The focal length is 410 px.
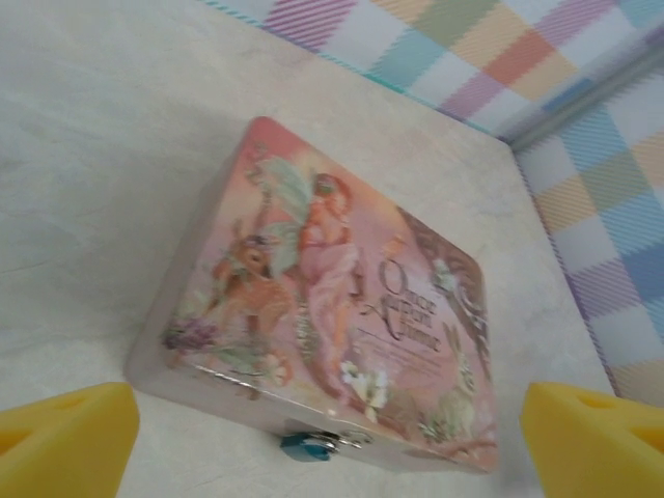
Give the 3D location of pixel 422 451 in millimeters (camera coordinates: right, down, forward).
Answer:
(59, 123, 247)

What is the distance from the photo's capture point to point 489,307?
0.52 m

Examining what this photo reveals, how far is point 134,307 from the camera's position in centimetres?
25.8

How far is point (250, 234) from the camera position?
0.23 m

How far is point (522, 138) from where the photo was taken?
0.83 metres

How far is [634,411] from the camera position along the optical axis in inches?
2.92

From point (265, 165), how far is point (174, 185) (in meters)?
0.10

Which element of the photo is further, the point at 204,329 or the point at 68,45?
the point at 68,45

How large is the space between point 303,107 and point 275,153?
8.24 inches

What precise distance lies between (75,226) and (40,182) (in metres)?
0.04

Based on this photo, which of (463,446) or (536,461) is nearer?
(536,461)

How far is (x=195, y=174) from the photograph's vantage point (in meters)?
0.33

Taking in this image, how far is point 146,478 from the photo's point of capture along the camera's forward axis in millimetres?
226

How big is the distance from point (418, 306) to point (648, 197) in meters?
0.64

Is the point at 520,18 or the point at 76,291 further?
the point at 520,18

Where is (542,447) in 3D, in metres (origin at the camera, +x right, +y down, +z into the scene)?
(0.046, 0.042, 0.086)

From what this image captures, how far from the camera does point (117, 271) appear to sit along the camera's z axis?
262mm

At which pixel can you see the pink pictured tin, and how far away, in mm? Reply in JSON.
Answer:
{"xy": [342, 301], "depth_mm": 254}

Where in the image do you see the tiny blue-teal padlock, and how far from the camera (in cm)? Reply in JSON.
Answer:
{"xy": [311, 446], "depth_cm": 25.1}
